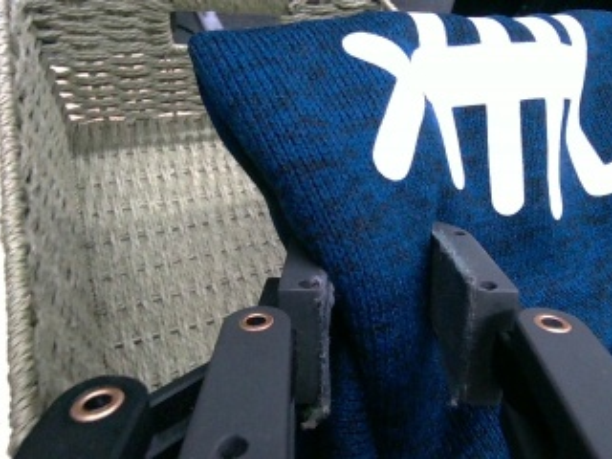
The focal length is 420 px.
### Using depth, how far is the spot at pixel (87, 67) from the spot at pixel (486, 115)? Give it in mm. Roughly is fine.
298mm

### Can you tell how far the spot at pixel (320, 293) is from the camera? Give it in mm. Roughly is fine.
77mm

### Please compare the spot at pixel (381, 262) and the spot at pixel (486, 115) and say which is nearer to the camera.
the spot at pixel (381, 262)

